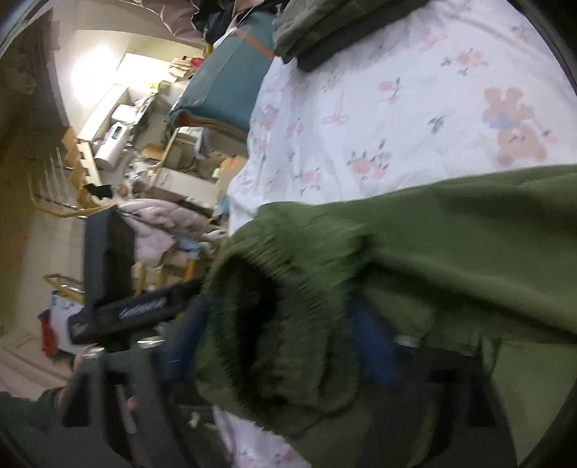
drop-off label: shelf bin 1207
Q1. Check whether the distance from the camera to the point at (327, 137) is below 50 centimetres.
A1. Yes.

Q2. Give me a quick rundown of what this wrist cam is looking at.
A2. The camera is over a bed with a pale floral cover, and a dark green garment is spread across it with one part bunched up near the gripper. There's dark folded fabric and a teal item further up the bed. The floor beside the bed is cluttered with assorted stuff.

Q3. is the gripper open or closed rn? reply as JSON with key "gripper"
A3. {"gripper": "open"}

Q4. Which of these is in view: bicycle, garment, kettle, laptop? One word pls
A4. Garment

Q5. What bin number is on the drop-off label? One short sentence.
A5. The drop-off label says bin 1207.

